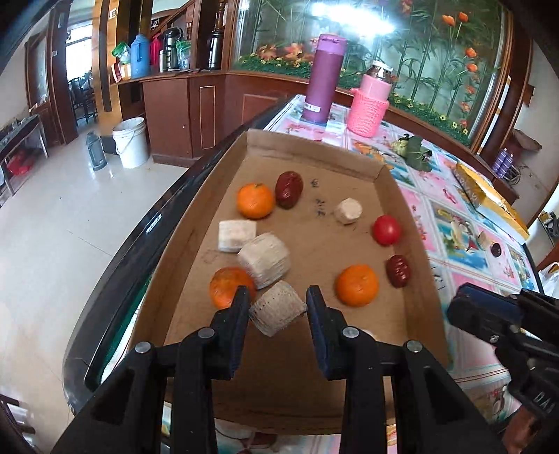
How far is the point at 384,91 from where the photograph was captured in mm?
345

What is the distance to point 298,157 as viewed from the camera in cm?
28.7

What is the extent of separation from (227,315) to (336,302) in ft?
0.325

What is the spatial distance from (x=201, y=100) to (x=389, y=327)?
1502mm

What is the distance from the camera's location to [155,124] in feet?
4.085

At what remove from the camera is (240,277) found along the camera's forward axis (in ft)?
0.448

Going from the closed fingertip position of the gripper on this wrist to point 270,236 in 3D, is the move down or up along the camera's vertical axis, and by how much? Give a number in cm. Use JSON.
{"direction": "up", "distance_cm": 3.4}

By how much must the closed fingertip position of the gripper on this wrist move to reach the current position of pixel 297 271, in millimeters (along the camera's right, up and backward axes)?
(15, 5, -44)

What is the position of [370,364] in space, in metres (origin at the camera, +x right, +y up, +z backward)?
(0.031, -0.044, -0.059)

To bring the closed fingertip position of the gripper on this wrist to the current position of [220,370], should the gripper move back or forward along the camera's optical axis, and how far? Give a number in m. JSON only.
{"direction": "back", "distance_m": 0.065}

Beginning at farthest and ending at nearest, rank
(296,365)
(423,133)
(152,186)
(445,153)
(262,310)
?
(152,186), (423,133), (445,153), (296,365), (262,310)

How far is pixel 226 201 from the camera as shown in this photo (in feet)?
0.721

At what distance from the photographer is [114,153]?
155.1 cm

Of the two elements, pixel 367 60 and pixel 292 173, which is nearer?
pixel 292 173

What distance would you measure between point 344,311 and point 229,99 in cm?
146.7

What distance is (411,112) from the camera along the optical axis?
3.327ft

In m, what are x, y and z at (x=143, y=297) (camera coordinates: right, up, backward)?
(-0.109, -0.050, -0.144)

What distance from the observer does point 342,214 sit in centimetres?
20.6

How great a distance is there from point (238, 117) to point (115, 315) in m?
1.460

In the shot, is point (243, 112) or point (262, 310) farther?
point (243, 112)

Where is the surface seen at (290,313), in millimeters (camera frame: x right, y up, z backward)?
(6, -39, -103)

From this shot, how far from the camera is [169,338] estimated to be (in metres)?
0.124

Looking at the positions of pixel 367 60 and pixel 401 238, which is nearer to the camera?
pixel 401 238

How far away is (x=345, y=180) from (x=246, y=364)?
0.827ft

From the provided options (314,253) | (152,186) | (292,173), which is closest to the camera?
(314,253)

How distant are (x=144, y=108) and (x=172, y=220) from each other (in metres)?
2.030

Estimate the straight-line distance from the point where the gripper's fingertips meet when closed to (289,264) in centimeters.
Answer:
2.9
